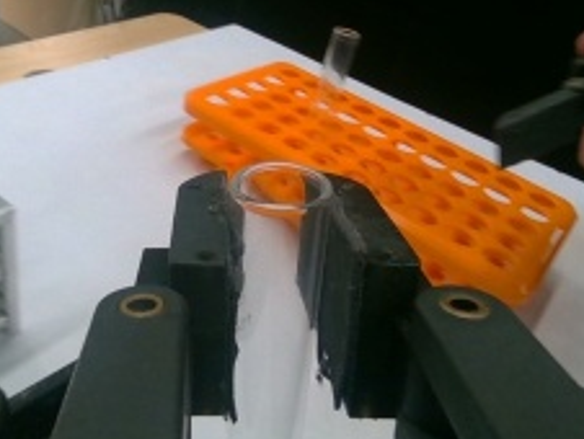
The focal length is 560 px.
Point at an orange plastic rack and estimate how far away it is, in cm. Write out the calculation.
Pixel: (484, 223)
Edge pixels: (195, 89), (546, 264)
Apparent size = √((546 − 195)² + (264 − 89)²) = 392 px
Actual size ≈ 24.2 cm
Depth = focal length × actual size / apparent size = 560 × 24.2 / 392 = 34.6 cm
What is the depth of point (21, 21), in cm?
212.3
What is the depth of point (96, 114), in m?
0.440
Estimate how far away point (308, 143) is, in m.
0.359
